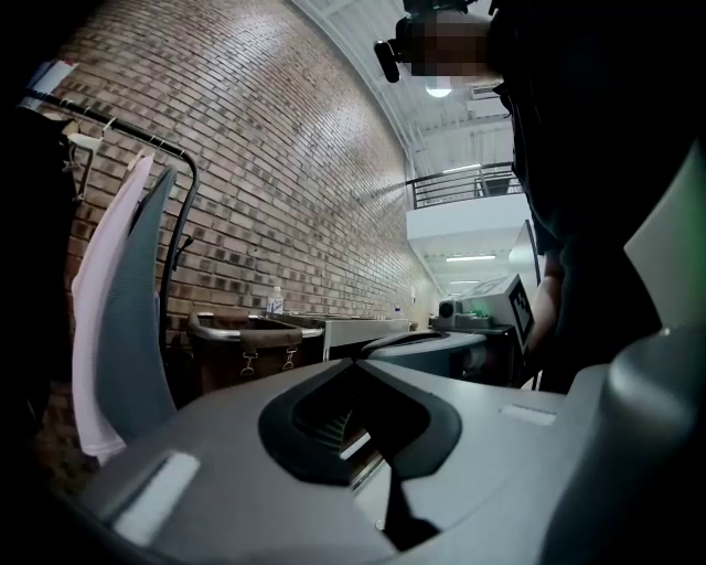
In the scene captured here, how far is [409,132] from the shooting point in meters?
3.296

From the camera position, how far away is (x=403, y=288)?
2.723m

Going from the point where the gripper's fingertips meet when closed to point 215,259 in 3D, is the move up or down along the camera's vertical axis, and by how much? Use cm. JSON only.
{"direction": "up", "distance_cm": 14.3}

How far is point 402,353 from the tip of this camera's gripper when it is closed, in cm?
2.7

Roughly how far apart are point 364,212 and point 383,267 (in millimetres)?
705

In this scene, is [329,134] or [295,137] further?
[329,134]

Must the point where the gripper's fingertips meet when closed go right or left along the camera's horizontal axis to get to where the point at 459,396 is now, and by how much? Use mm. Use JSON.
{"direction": "right", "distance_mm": 32}

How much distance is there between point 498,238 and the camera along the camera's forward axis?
246.5cm

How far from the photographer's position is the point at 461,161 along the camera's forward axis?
3.436 m

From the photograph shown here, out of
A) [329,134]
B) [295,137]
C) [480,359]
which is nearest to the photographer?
[480,359]

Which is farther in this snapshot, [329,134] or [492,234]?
[492,234]

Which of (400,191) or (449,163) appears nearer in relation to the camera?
(400,191)

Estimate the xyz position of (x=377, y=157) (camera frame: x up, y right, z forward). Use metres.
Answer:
(1.848, 0.366, 2.137)

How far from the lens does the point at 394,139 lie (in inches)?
119.85

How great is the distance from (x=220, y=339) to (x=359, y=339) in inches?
17.55

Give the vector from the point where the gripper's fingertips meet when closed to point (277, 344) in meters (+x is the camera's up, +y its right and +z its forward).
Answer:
(-0.094, -0.183, 0.241)

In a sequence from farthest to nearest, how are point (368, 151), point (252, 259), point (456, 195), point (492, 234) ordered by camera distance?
point (456, 195)
point (492, 234)
point (368, 151)
point (252, 259)

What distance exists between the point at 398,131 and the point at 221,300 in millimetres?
4963

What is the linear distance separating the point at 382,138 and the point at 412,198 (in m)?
1.394

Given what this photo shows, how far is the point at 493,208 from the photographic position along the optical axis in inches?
86.70

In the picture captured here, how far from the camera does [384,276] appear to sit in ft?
6.754

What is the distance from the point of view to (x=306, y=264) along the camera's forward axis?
1.018 metres

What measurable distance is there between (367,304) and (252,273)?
1172mm

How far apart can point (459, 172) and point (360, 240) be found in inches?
123.51

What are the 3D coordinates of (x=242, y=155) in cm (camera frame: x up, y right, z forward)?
(64.9, -57.1, 64.0)

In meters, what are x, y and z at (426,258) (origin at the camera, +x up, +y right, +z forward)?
(0.567, 1.859, 4.019)

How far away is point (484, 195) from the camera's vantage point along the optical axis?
2.401 metres
